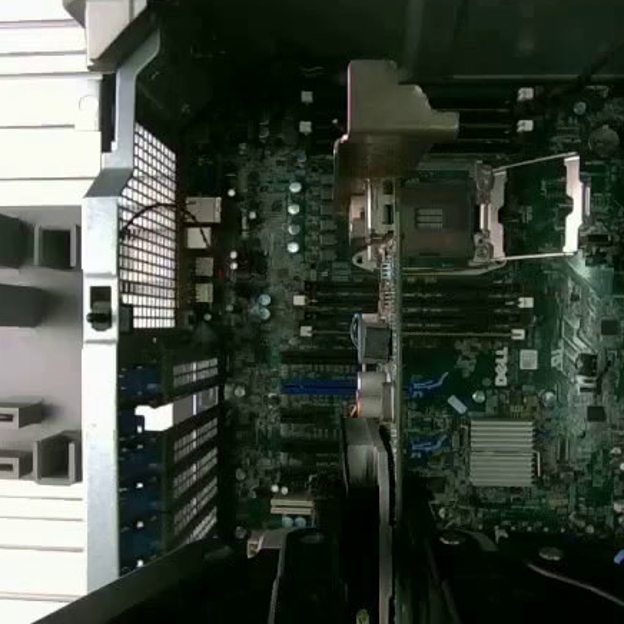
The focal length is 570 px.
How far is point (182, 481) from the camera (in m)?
0.317
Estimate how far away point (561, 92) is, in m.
0.354
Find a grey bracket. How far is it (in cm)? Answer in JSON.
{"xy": [57, 454], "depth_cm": 39.8}
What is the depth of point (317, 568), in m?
0.097
